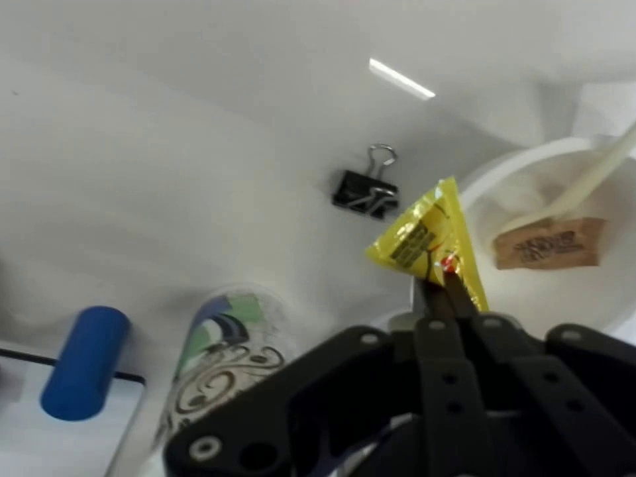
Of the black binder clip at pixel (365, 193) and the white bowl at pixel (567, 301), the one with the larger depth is the white bowl.
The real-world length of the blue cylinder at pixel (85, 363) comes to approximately 0.07 meters.
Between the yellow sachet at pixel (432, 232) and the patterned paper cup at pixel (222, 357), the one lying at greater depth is the patterned paper cup.
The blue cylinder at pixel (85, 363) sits 0.26 meters from the camera.
